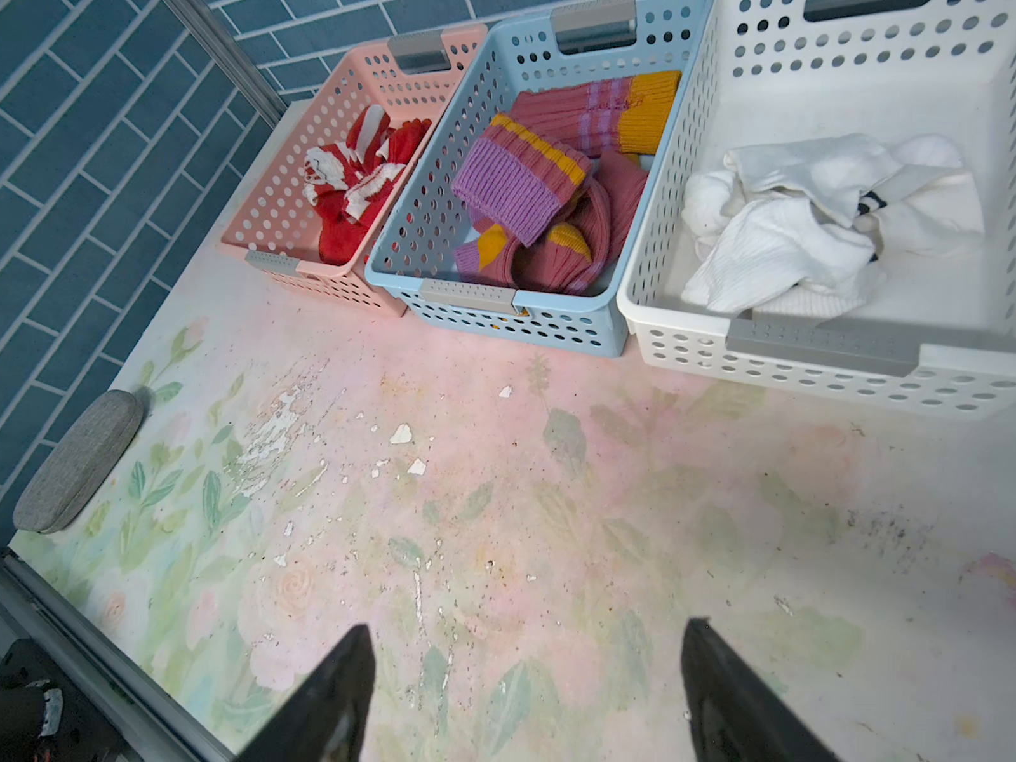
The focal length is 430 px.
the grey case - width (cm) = 6.4
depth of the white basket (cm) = 34.7
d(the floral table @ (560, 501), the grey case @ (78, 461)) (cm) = 54.6
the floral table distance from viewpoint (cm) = 30.9
